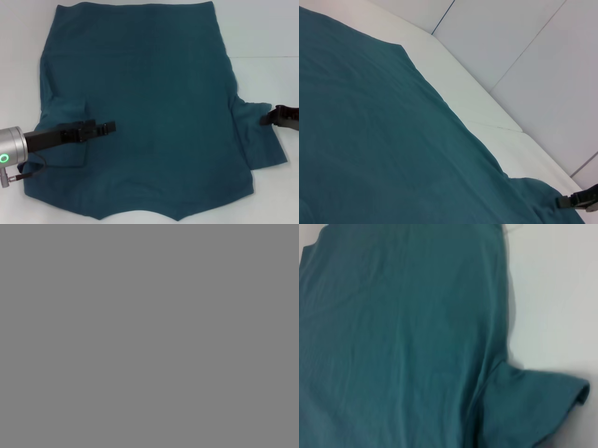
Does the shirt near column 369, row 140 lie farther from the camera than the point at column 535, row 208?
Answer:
Nope
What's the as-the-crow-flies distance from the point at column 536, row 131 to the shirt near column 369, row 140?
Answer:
67.0 cm or so.
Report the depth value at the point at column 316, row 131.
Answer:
The camera is 30.9 cm from the point at column 316, row 131.
